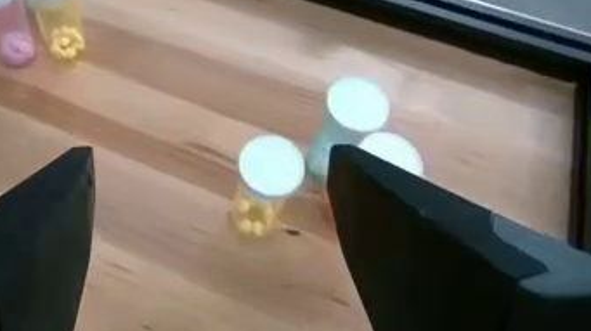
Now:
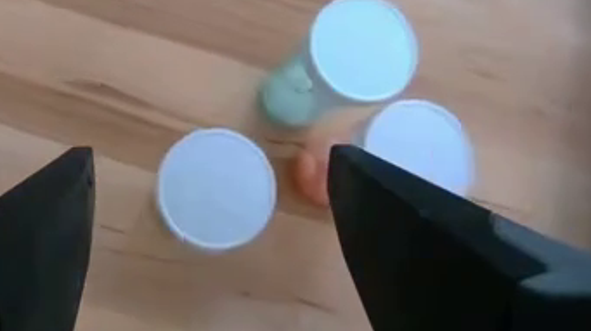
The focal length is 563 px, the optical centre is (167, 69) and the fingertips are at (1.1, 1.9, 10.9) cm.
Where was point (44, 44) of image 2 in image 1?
[173, 120]
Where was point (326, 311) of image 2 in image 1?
[348, 307]
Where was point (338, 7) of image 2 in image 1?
[341, 85]
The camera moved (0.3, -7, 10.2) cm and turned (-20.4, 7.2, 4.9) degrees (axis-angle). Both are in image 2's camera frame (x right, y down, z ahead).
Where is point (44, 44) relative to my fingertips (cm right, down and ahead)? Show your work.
Match in image 1: (173, 120)
Lens distortion: small
With the camera's turn undone = (173, 120) rotated by (20.4, -7.2, -4.9) degrees = (96, -82)
Parallax in y = -82 − 44 = -126 px
Pixels from centre = -82 − 69 = -151 px
Depth = (focal length × move down − pixels from centre × move ahead) / parallax = (563 × (-7) − (-151) × 10.2) / (-126) = (-3941 − (-1540.2)) / (-126) = -2400.8 / (-126) = 19.1 cm
Right of the camera = (x − centre x) × depth / focal length = (44 − 167) × 19.1 / 563 = -4.2 cm
Down from the camera = (y − centre y) × depth / focal length = (44 − 69) × 19.1 / 563 = -0.8 cm
Offset = (right, down, depth) − fingertips = (-4.2, -0.8, 19.1) − (1.1, 1.9, 10.9) = (-5.3, -2.7, 8.2) cm
If I closed now, would that point be between the fingertips? no
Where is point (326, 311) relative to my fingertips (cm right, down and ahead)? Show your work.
Match in image 1: (348, 307)
Lens distortion: small
With the camera's turn undone = (348, 307) rotated by (20.4, -7.2, -4.9) degrees = (271, 79)
Parallax in y = 79 − 311 = -232 px
Pixels from centre = 79 − 69 = 10 px
Depth = (focal length × move down − pixels from centre × move ahead) / parallax = (563 × (-7) − 10 × 10.2) / (-232) = (-3941 − 102) / (-232) = -4043 / (-232) = 17.4 cm
Right of the camera = (x − centre x) × depth / focal length = (326 − 167) × 17.4 / 563 = 4.9 cm
Down from the camera = (y − centre y) × depth / focal length = (311 − 69) × 17.4 / 563 = 7.5 cm
Offset = (right, down, depth) − fingertips = (4.9, 7.5, 17.4) − (1.1, 1.9, 10.9) = (3.8, 5.6, 6.5) cm
If I closed now, would that point be between the fingertips? no
